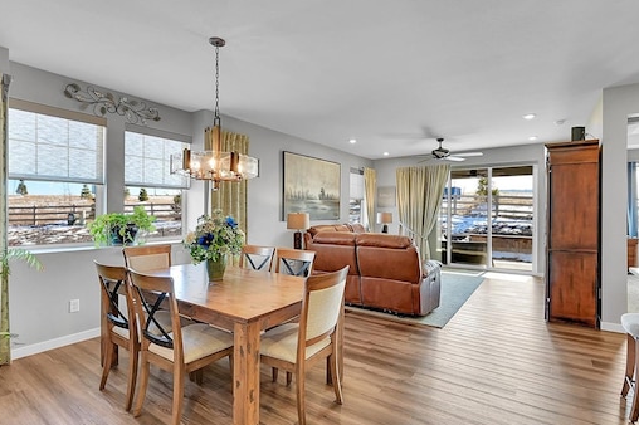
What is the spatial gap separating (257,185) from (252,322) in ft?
12.3

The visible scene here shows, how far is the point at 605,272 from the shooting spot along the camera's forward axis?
3.56 meters

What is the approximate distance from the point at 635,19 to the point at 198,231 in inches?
135

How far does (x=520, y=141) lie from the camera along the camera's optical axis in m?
6.45

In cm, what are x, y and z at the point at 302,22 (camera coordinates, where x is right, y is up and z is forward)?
(-12, 135, 240)

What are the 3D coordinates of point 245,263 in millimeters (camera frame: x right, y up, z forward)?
(-803, -563, 3700)

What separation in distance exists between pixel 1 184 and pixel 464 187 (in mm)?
7758

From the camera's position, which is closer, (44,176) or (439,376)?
(439,376)

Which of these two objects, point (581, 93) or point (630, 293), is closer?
point (581, 93)

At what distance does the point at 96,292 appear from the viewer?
3.58 meters

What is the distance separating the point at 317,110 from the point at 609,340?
13.8 feet

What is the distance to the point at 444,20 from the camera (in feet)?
7.67

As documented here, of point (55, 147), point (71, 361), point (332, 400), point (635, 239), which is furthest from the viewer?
point (635, 239)

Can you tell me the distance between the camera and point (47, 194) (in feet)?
11.4

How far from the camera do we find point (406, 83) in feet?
11.7

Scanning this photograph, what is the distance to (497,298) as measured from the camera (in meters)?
4.92

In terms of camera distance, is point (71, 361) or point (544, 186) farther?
point (544, 186)

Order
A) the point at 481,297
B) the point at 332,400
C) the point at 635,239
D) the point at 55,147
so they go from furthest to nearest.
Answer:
the point at 635,239 > the point at 481,297 > the point at 55,147 > the point at 332,400

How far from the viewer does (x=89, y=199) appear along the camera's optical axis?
380 centimetres

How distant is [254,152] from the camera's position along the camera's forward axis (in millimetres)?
5316

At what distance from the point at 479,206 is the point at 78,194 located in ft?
24.1

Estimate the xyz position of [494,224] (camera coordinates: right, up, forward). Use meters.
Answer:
(3.96, -0.27, 7.39)

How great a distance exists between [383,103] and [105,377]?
3935 mm
